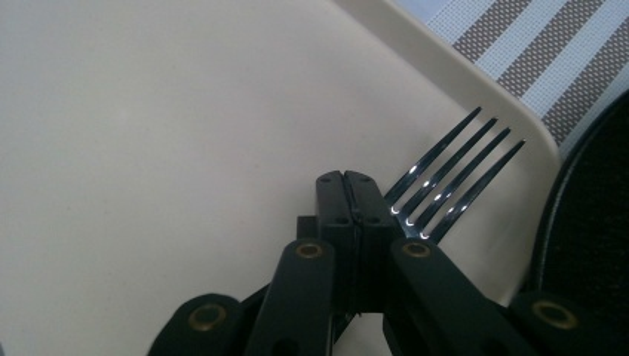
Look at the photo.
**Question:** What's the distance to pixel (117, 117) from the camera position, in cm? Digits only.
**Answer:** 12.0

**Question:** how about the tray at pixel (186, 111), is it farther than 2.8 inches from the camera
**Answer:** Yes.

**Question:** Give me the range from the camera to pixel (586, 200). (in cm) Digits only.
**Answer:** 9.9

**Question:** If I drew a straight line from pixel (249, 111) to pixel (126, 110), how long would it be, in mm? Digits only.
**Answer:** 46

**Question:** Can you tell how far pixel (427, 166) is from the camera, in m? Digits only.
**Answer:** 0.116

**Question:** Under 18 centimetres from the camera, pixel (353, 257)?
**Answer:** Yes.

